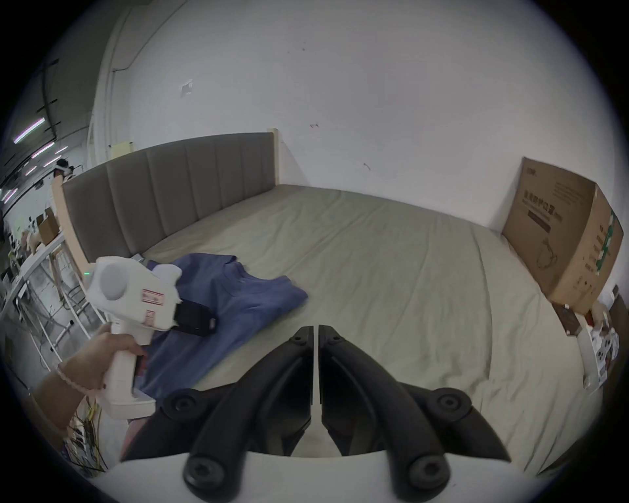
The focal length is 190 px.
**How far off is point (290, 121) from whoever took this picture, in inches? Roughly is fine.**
around 38 in

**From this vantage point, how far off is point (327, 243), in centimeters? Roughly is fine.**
around 55 cm

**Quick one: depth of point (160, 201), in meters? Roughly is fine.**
around 0.51 m

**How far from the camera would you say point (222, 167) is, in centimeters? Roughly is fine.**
around 74 cm

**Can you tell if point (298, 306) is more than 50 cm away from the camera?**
no

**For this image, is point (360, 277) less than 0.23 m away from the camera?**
no

